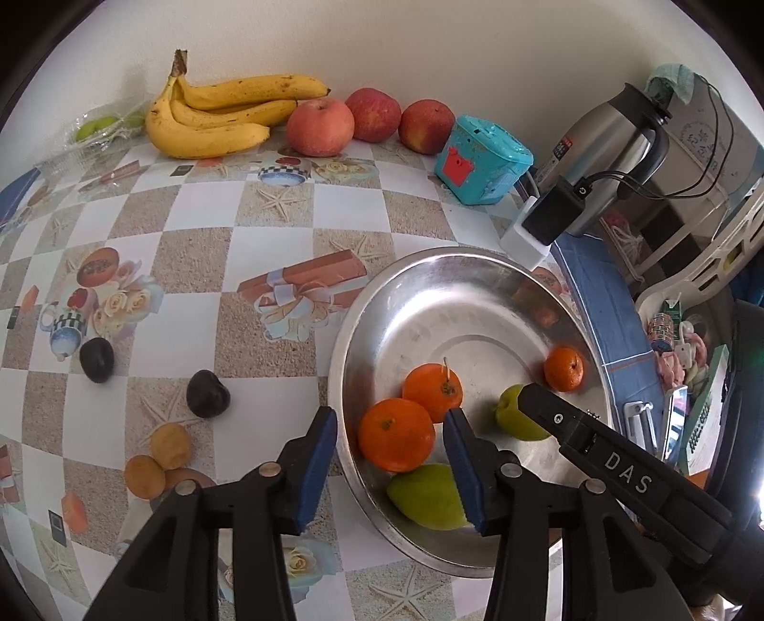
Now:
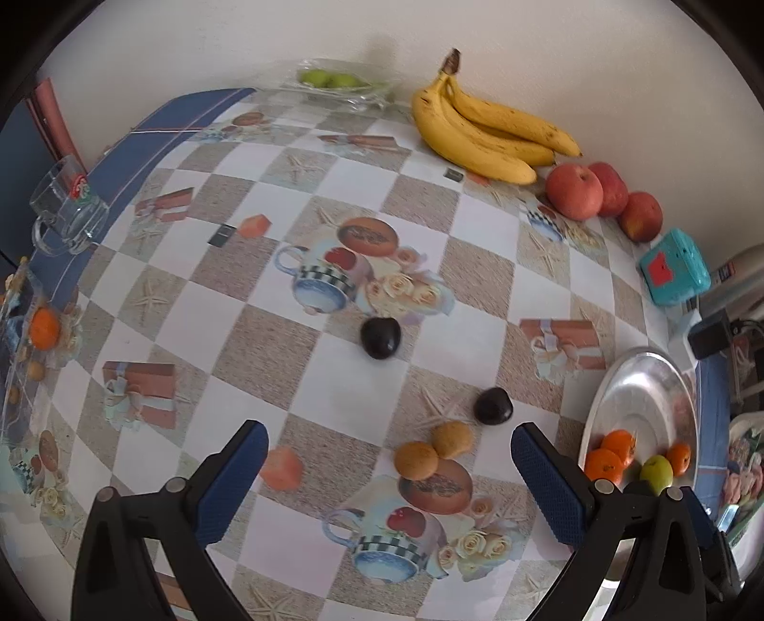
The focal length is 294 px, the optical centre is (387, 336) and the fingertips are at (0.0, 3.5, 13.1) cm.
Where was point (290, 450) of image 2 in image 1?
[73, 493]
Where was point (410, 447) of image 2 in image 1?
[129, 463]
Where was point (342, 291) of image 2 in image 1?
[78, 329]
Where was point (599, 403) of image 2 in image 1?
[356, 342]
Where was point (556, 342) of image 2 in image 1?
[293, 291]
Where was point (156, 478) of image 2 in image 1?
out of view
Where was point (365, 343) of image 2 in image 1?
[85, 371]
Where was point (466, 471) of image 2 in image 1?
[207, 477]
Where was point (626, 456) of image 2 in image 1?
[437, 398]
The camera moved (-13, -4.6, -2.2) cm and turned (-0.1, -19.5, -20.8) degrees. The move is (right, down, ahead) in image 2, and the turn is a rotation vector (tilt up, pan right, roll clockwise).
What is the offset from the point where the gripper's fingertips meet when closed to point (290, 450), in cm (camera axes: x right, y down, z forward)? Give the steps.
Same point in image 1: (73, 493)
Lens distortion: too large to triangulate
Depth by eye ~ 17.5 cm
Right of the camera ~ -6.4 cm
Down from the camera ~ 7.5 cm
Offset = (right, down, depth) - fingertips = (-6.4, 7.5, 17.5) - (0.0, 3.5, 13.1) = (-6.4, 4.0, 4.4) cm
If I closed now, would that point be between the fingertips? no
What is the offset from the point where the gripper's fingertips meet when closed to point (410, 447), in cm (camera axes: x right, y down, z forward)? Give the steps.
Same point in image 1: (129, 463)
Lens distortion: too large to triangulate
Depth by eye ~ 17.0 cm
Right of the camera ~ 1.5 cm
Down from the camera ~ 6.8 cm
Offset = (right, down, depth) - fingertips = (1.5, 6.8, 17.0) - (0.0, 3.5, 13.1) = (1.5, 3.3, 3.9) cm
If I closed now, would that point be between the fingertips? no
